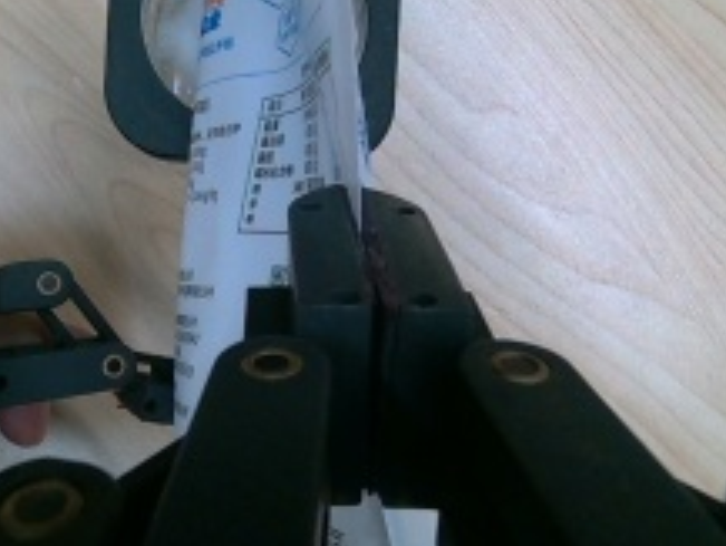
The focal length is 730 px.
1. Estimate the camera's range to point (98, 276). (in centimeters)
Approximately 25.3 centimeters.
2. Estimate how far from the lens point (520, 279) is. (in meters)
About 0.284 meters from the camera.
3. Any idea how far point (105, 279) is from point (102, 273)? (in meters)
About 0.003 meters apart.
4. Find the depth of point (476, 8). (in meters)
It's 0.272 meters away.
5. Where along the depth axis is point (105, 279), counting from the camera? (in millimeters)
Its depth is about 253 millimeters.
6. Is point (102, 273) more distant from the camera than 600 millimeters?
No.
